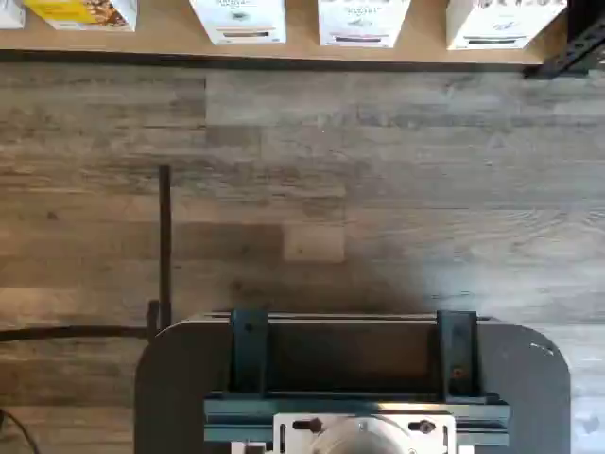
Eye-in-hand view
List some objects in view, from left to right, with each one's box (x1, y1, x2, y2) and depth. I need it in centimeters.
white box: [319, 0, 411, 48]; 81.9 cm
white box: [446, 0, 567, 50]; 81.4 cm

